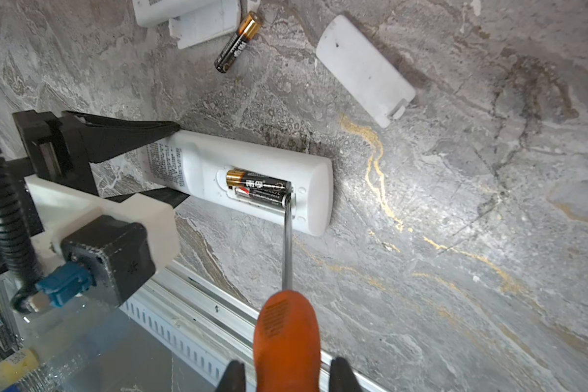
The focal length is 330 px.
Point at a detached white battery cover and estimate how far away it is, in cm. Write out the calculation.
Location: (348, 54)
Edges: (325, 30), (402, 113)
Size in pixels = sqrt((402 - 325)^2 + (113 - 30)^2) = 113 px
Actual size: about 6.1 cm
Distance = focal length * actual size / size in pixels = 330 * 6.1 / 113 = 17.8 cm
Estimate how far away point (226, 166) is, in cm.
23.1
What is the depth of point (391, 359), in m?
0.23
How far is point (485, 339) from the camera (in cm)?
19.4
